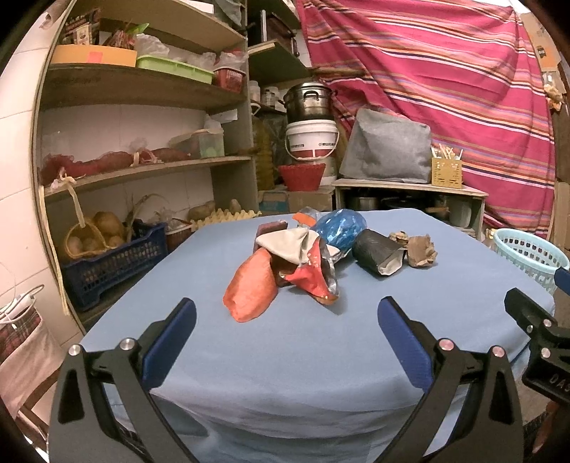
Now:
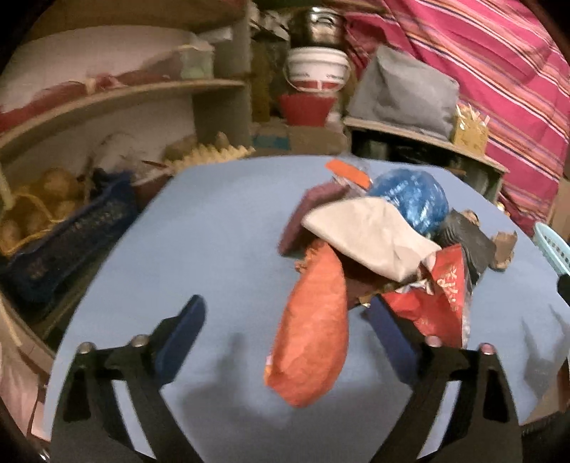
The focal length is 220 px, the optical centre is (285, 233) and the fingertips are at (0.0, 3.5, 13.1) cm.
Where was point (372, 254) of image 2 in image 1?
[286, 252]
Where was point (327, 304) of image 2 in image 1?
[258, 272]
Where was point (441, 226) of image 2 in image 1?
[355, 240]
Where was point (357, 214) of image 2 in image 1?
[286, 235]
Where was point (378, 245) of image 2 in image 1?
[291, 248]
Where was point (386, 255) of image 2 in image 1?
[295, 252]
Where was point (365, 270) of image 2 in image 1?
[284, 261]
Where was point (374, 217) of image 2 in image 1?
[294, 236]
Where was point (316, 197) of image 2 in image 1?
[263, 228]
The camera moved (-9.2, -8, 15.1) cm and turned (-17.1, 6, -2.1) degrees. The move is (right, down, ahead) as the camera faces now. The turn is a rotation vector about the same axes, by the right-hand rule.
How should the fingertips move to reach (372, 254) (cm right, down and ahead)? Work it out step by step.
Match in image 1: (286, 252)
Lens distortion: small
With the camera's turn undone = (286, 252) rotated by (17.1, -6, 2.1) degrees = (263, 185)
Disparity in x = 263 - 372 = -109 px
Pixels from centre = 263 - 285 = -22 px
Depth = (focal length * move right - pixels from centre * move ahead) / disparity = (220 * (-9.2) - (-22) * 15.1) / (-109) = (-2024 - (-332.2)) / (-109) = -1691.8 / (-109) = 15.5 cm
Right of the camera ≈ 6.5 cm
Down from the camera ≈ 1.6 cm
From the fingertips = (right, down, depth) - fingertips = (6.5, 1.6, 15.5) - (0.0, 3.5, 13.1) = (6.5, -1.9, 2.4) cm
Would the fingertips close on that exact spot? no
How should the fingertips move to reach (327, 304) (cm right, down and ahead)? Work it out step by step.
Match in image 1: (258, 272)
Lens distortion: small
With the camera's turn undone = (258, 272) rotated by (17.1, -6, 2.1) degrees = (234, 204)
Disparity in y = 204 - 304 = -100 px
Pixels from centre = 204 - 233 = -29 px
Depth = (focal length * move down - pixels from centre * move ahead) / disparity = (220 * (-8) - (-29) * 15.1) / (-100) = (-1760 - (-437.9)) / (-100) = -1322.1 / (-100) = 13.2 cm
Right of the camera ≈ 2.6 cm
Down from the camera ≈ 4.5 cm
From the fingertips = (right, down, depth) - fingertips = (2.6, 4.5, 13.2) - (0.0, 3.5, 13.1) = (2.6, 1.0, 0.1) cm
Would the fingertips close on that exact spot? maybe
